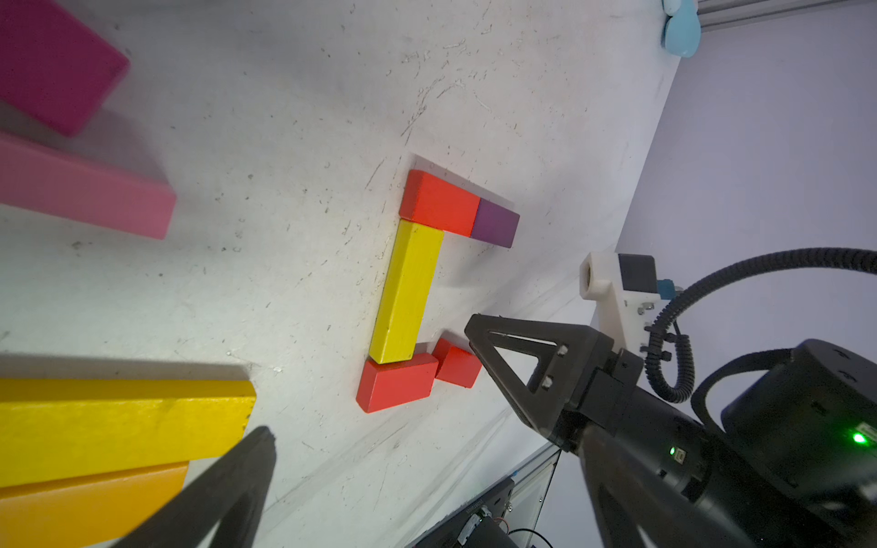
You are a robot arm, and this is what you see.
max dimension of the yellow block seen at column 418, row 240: 3.5in
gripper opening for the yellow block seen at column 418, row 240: 1.2in
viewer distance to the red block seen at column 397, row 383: 8.6in
